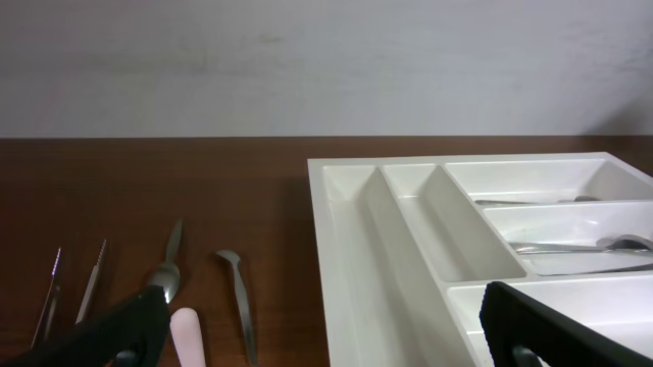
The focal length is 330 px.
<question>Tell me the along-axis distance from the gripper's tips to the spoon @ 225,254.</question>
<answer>20.8cm</answer>
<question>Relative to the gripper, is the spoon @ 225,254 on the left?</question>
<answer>yes</answer>
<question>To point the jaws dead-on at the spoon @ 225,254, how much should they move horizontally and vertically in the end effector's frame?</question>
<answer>left: 10.6cm, down: 14.6cm</answer>
